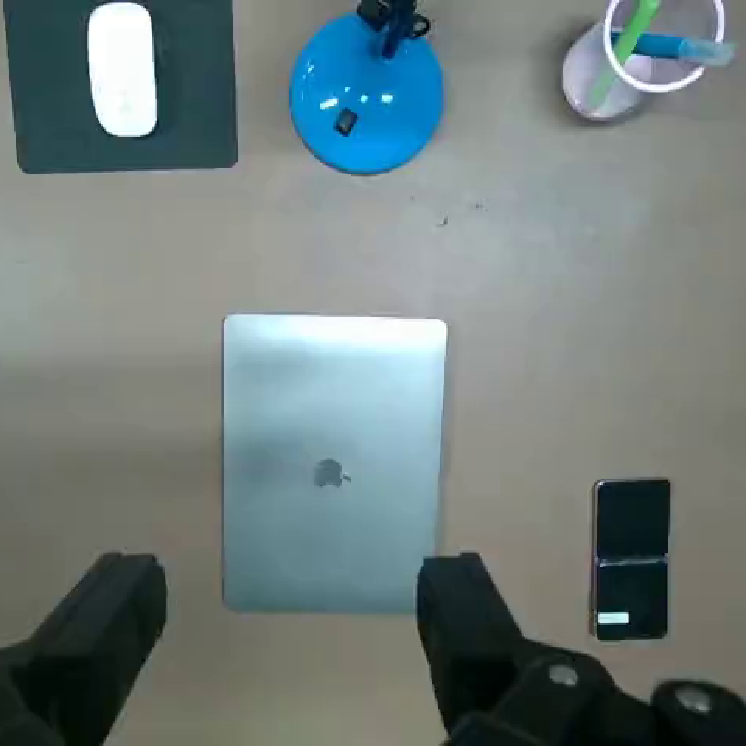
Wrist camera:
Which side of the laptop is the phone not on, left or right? left
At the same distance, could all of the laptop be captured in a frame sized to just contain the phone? no
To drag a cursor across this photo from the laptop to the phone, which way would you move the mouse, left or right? right
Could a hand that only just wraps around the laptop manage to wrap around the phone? yes
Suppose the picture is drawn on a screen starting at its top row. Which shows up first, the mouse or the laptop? the mouse
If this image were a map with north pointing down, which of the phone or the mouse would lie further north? the phone
